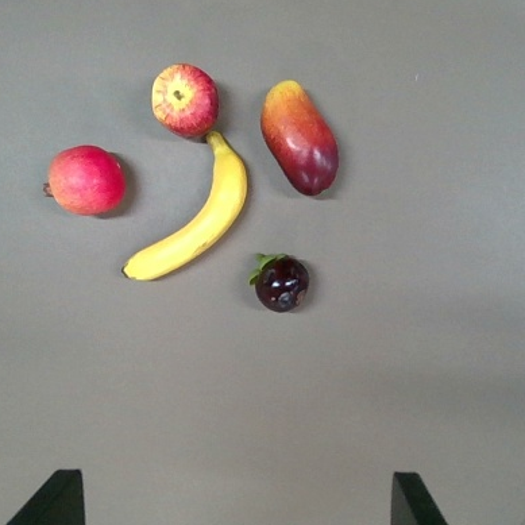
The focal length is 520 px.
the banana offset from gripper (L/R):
left by 7.2 centimetres
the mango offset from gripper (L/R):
right by 3.7 centimetres
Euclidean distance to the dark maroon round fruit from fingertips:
40.0 centimetres
